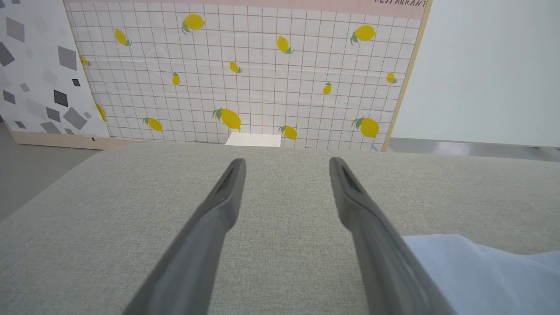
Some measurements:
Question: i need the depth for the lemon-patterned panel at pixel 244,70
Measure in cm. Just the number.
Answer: 80.3

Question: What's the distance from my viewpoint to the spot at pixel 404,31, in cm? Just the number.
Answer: 72.0

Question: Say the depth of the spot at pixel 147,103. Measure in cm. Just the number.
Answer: 88.3

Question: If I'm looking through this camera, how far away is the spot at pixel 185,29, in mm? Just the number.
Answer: 737

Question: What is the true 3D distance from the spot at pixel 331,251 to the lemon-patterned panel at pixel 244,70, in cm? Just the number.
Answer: 73.7

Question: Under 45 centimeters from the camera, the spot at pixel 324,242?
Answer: yes

